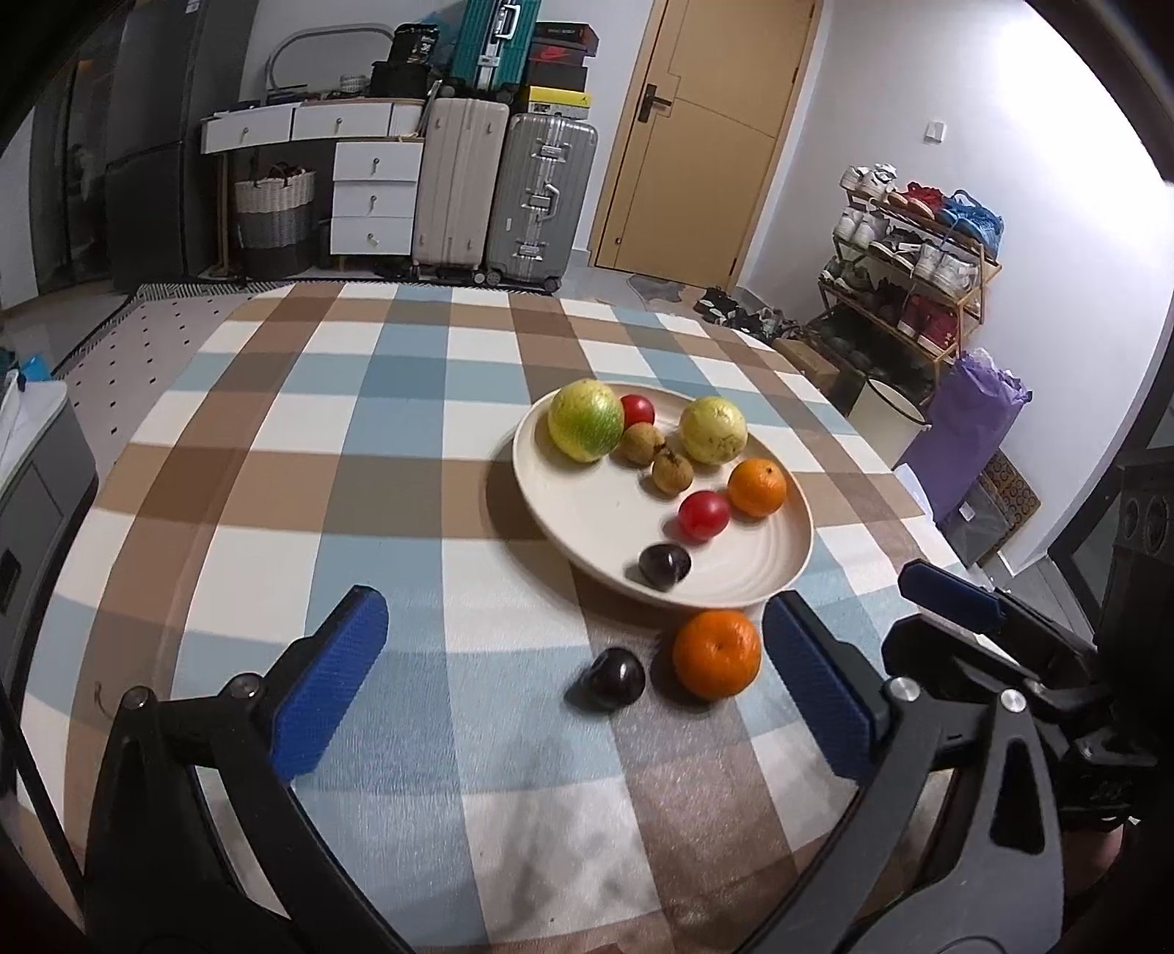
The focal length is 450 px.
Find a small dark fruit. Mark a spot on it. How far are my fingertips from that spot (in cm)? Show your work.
Where the fingertips would meet: pixel (573, 577), depth ≈ 13.1 cm
Small dark fruit: pixel (666, 564), depth ≈ 21.4 cm
Forward = object depth - fingertip depth = 21.4 - 13.1 = 8.3 cm
Right of the fingertips ≈ 4.5 cm
Down from the fingertips ≈ 1.7 cm
Total distance = sqrt(forward^2 + right^2 + down^2) = sqrt(8.3^2 + 4.5^2 + 1.7^2) = 9.6 cm
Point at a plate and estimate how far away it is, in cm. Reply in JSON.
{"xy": [601, 511], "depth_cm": 26.2}
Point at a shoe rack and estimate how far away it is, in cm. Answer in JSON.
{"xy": [923, 227], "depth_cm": 107.8}
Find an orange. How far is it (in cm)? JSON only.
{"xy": [719, 643], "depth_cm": 17.5}
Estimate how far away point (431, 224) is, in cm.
152.3
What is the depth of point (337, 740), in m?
0.133
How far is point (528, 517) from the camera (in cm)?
25.1
